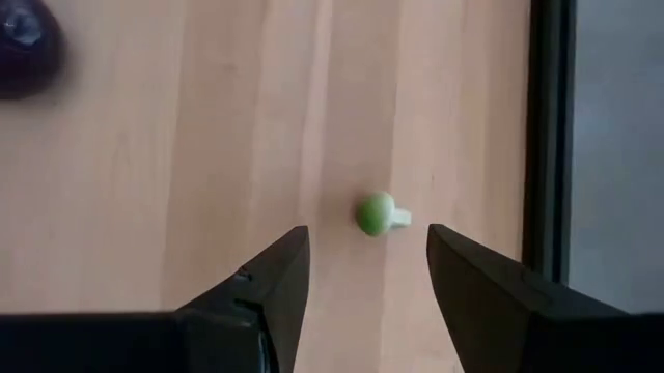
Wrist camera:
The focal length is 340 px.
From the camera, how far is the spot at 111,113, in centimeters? 20.6 centimeters
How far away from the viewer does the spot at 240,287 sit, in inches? 2.7 inches
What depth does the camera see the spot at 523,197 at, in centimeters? 23.5 centimeters
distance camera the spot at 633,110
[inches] 9.5 inches
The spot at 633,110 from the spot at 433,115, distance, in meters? 0.149 meters
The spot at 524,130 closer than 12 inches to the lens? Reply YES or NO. YES
